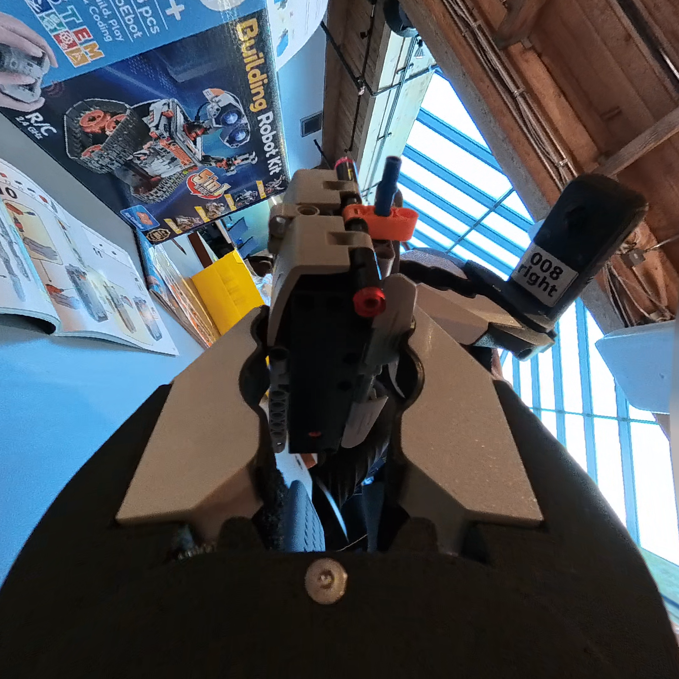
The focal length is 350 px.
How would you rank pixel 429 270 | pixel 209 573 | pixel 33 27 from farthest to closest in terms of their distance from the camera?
pixel 33 27, pixel 429 270, pixel 209 573

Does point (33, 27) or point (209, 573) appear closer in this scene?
point (209, 573)

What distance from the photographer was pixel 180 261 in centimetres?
65.9

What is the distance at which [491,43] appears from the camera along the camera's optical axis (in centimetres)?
256.9

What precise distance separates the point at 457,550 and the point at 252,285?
0.646 m

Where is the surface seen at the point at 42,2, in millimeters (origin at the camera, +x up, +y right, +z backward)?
(213, -188, -218)

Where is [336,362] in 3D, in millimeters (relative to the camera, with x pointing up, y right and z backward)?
(-8, -1, -114)

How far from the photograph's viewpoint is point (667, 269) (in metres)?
2.543

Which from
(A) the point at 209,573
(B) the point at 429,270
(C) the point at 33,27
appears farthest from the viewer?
(C) the point at 33,27

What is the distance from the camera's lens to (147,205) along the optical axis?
1.385 ft

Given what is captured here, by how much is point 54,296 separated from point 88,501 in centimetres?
18.8

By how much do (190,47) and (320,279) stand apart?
12.25 inches

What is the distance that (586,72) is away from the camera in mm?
2430

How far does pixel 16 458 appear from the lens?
0.442 feet

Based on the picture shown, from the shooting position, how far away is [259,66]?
325 millimetres

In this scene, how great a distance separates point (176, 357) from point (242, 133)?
0.257m

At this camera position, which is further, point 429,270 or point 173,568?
point 429,270

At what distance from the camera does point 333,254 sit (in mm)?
93

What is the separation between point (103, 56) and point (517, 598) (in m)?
0.382

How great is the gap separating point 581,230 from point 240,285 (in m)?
0.565

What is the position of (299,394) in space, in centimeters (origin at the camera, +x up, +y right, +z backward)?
(-1.9, -1.4, -12.3)

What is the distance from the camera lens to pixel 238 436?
7.7 centimetres
